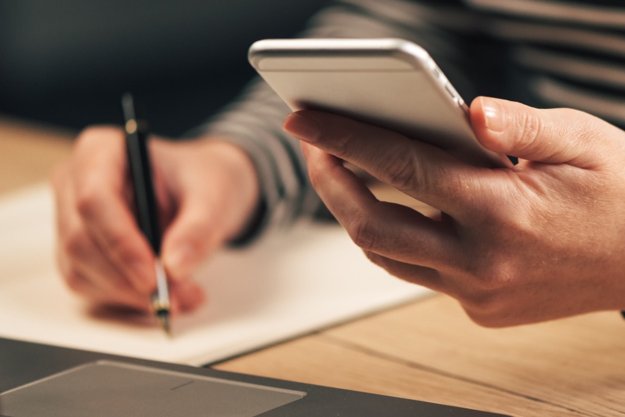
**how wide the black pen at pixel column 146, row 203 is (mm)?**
~12 mm

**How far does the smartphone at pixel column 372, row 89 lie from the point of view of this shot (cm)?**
~51.8 cm

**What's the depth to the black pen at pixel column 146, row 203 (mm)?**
~776 mm

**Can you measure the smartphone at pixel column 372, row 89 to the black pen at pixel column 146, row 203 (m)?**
~0.298 m

